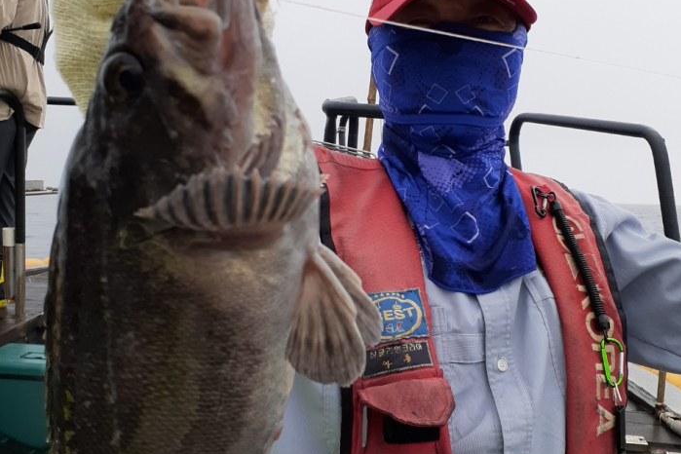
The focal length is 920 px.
The longest visible dimension of the metal carabiner is 2.9 inches.
In this image, the depth of the metal carabiner is roughly 40.1 inches.
